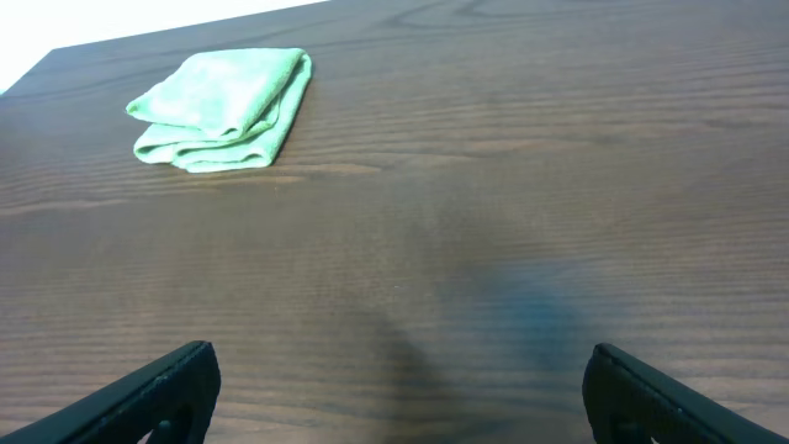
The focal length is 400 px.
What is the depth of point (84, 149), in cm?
39.7
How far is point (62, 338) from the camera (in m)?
0.256
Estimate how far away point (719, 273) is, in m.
0.216
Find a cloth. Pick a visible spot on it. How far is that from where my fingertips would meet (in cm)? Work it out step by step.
Where the fingertips would meet: pixel (394, 364), depth ≈ 9.5 cm
Cloth: pixel (220, 109), depth ≈ 34.0 cm
Forward = object depth − fingertip depth = 34.0 − 9.5 = 24.5 cm
Right of the fingertips ≈ -15.1 cm
Down from the fingertips ≈ -13.0 cm
Distance = √(forward² + right² + down²) = √(24.5² + (-15.1)² + (-13.0)²) = 31.6 cm
